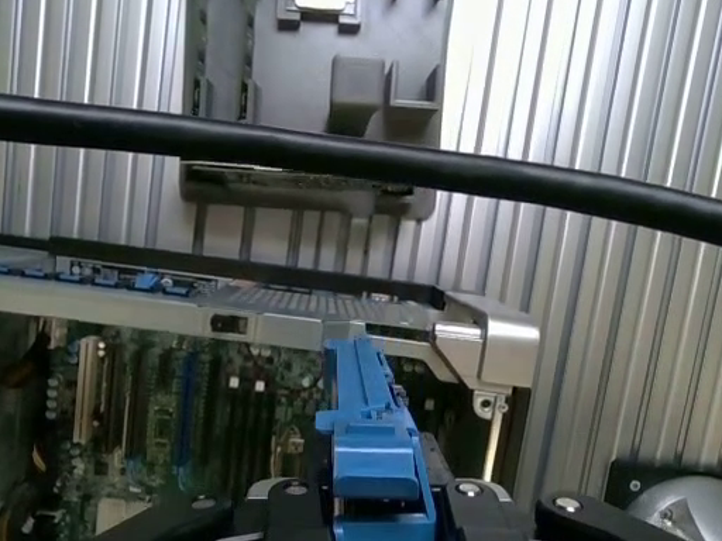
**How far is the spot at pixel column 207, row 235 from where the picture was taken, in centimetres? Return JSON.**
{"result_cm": 45.0}

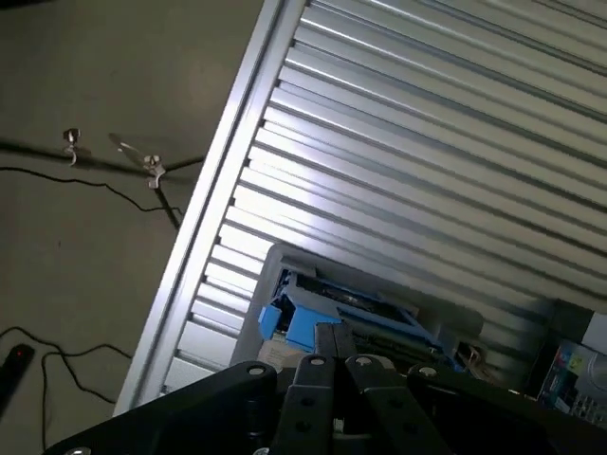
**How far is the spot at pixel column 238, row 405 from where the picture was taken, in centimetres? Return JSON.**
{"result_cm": 9.6}

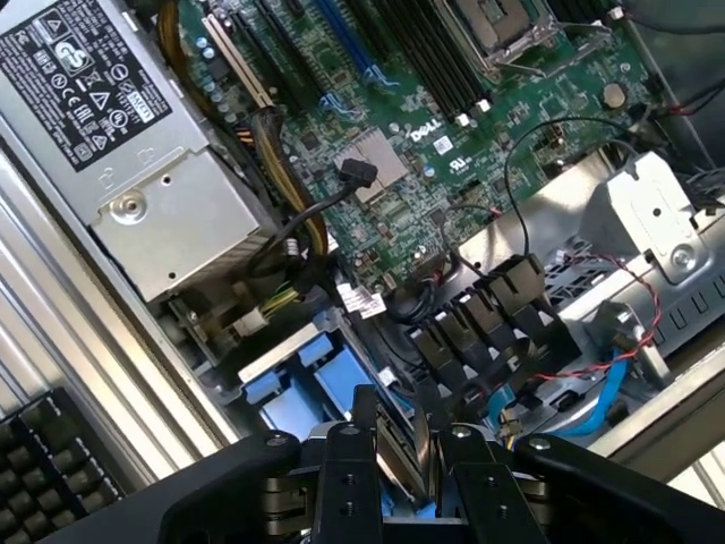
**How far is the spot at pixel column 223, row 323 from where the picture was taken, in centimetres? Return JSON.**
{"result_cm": 26.9}

